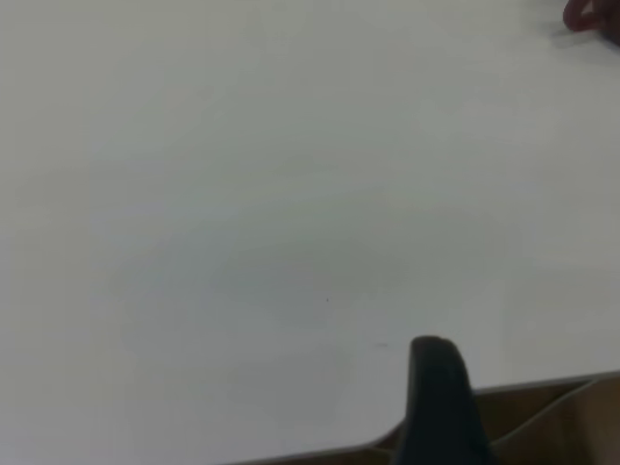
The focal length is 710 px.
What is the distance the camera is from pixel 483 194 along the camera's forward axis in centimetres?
52.4

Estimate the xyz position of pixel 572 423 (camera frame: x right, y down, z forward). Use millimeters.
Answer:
(451, 329, 1230)

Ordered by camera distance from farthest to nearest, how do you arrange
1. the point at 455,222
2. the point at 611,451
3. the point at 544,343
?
the point at 611,451, the point at 455,222, the point at 544,343

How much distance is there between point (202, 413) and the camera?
1.516 ft

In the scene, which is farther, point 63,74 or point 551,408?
point 551,408

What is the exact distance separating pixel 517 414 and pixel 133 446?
0.932 meters

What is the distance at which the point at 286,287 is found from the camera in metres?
0.496

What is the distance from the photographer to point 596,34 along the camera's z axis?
585 millimetres

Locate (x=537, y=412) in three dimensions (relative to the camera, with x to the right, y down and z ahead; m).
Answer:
(0.393, 0.311, 1.236)

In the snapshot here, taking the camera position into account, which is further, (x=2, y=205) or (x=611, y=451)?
(x=611, y=451)

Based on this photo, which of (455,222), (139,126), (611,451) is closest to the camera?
(455,222)

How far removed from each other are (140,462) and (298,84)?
0.994ft

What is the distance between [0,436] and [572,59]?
0.501 metres

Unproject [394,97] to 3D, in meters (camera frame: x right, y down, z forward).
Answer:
(0.067, -0.107, 0.561)

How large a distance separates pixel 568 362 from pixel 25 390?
1.164 feet

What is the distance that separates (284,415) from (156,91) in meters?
0.275

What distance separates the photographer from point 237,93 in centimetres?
56.5

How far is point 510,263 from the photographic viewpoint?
0.500 metres

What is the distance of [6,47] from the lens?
0.587m

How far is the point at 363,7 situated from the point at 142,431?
378 millimetres

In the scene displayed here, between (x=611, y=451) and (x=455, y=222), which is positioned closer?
(x=455, y=222)

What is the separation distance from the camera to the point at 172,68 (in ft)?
1.890

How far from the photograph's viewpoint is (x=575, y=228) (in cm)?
51.1
